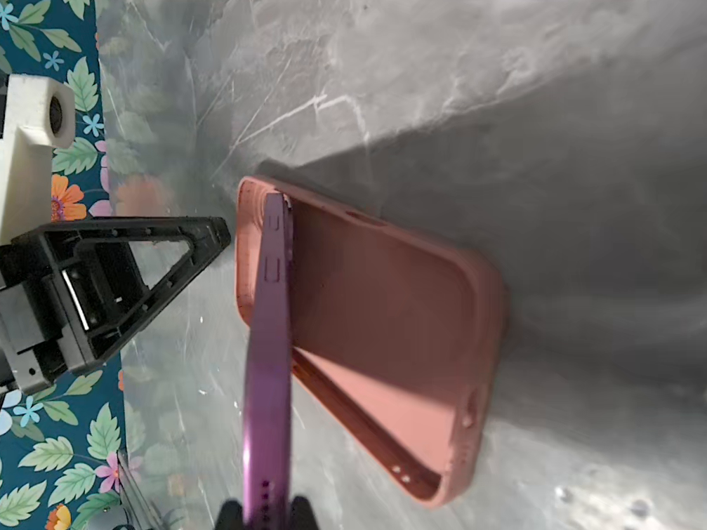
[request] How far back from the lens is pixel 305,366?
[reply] 20 cm
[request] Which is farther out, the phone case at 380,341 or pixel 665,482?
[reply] the phone case at 380,341
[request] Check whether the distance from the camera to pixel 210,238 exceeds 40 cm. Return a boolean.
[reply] false
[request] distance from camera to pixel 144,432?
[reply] 52 cm
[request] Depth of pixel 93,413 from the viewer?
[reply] 67 cm
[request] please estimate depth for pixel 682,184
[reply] 10 cm
